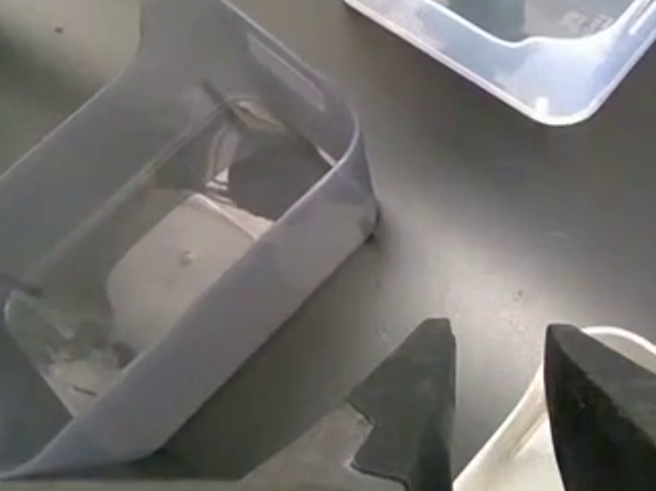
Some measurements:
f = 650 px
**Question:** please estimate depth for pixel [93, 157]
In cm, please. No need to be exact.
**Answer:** It's roughly 35 centimetres from the lens.

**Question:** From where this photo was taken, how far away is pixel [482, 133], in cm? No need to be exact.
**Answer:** 34 centimetres, roughly.

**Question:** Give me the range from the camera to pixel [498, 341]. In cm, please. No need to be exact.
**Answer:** I'd say 30 centimetres.

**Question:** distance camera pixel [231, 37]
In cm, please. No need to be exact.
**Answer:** About 33 centimetres.

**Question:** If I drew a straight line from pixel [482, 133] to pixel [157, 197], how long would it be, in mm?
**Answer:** They're about 180 millimetres apart.

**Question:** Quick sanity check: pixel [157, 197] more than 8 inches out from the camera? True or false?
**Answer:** True.

